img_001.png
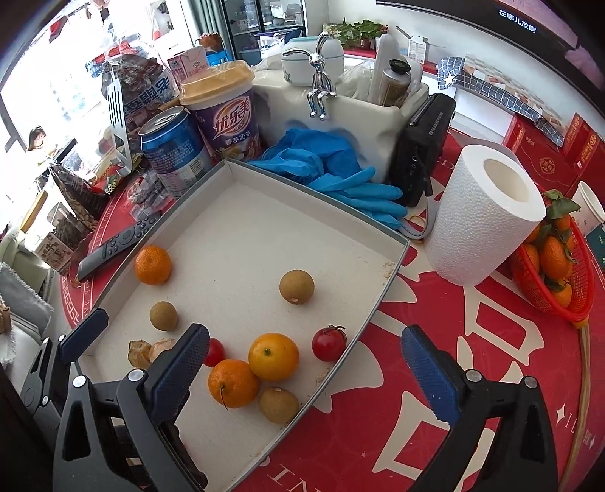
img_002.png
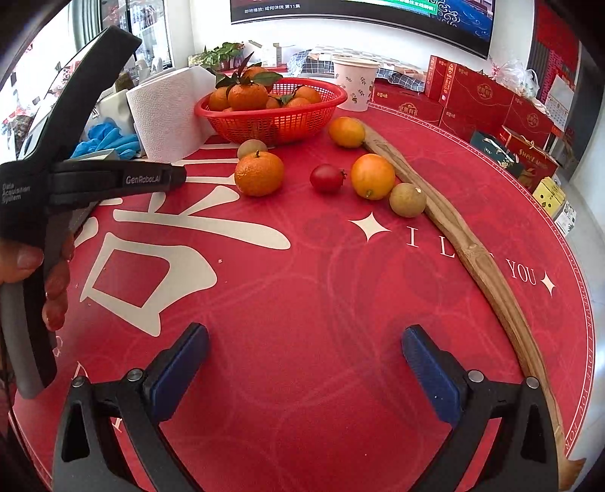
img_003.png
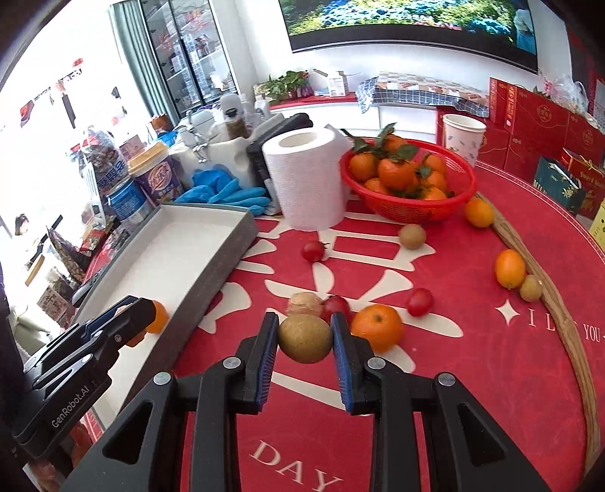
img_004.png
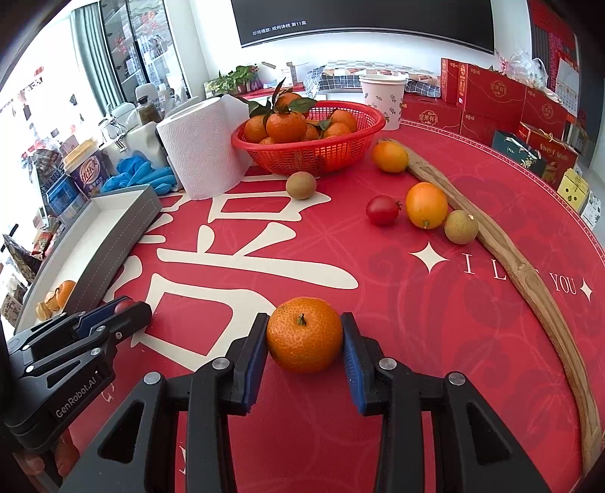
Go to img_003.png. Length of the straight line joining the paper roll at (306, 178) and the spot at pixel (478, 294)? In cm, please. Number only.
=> 19.7
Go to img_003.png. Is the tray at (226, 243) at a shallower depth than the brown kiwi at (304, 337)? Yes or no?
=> No.
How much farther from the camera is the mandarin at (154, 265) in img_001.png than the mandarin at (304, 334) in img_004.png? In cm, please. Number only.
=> 8.6
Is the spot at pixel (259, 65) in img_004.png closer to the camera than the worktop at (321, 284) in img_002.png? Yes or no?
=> No.
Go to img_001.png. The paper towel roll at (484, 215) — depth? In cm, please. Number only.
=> 11.3
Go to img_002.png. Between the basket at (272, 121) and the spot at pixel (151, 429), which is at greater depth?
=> basket at (272, 121)
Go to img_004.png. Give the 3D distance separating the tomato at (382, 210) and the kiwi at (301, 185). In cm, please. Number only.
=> 7.3
